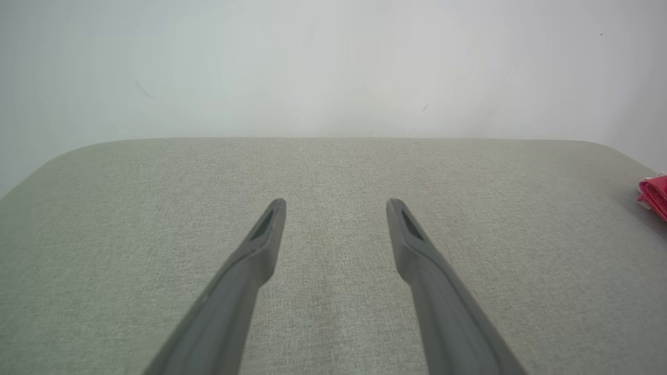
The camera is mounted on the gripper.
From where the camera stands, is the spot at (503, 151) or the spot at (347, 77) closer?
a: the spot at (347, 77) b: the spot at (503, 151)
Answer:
b: the spot at (503, 151)
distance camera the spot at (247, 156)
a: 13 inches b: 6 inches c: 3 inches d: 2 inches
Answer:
a: 13 inches
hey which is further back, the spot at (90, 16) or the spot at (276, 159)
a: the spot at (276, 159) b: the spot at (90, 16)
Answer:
b: the spot at (90, 16)
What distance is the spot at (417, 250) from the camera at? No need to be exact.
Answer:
3 inches.
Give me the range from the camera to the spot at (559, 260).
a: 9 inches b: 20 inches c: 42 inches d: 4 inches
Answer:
a: 9 inches
